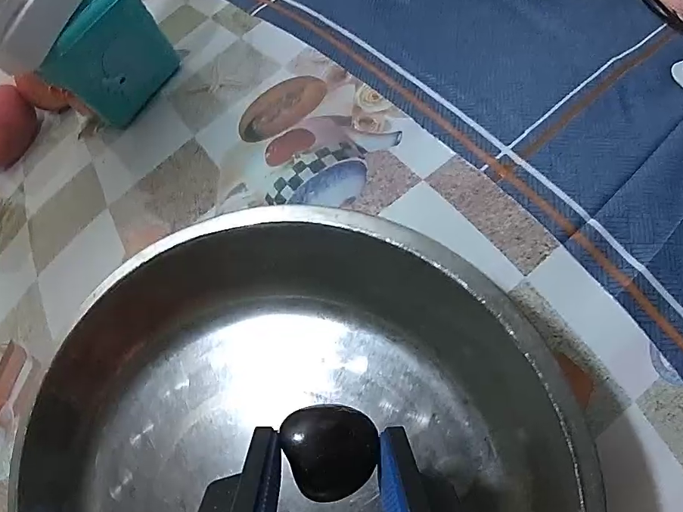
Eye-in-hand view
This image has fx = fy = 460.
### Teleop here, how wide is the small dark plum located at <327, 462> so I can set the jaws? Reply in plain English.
The small dark plum located at <327, 462>: about 0.026 m.

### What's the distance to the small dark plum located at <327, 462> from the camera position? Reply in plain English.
0.119 m from the camera.

